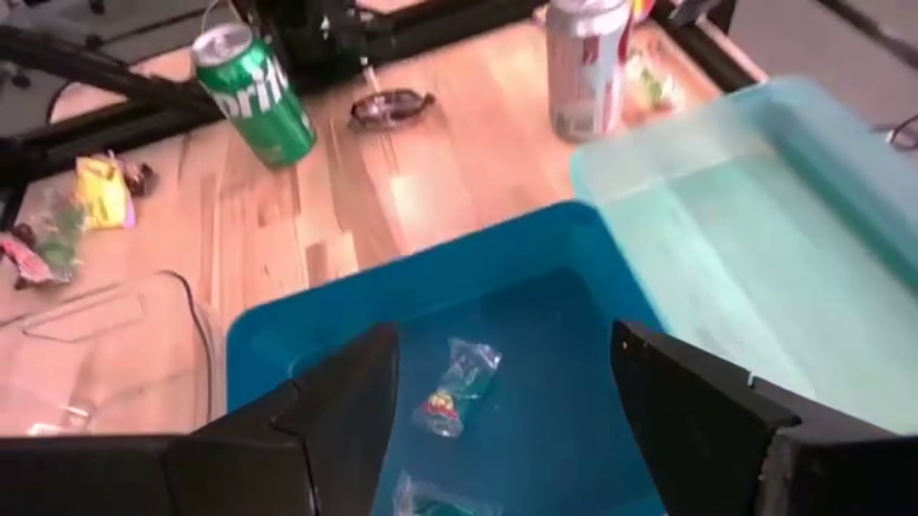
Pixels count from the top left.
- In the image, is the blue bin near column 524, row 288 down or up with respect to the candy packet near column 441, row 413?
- Up.
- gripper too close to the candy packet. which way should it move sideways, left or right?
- Right.
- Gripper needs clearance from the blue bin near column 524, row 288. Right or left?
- Left.
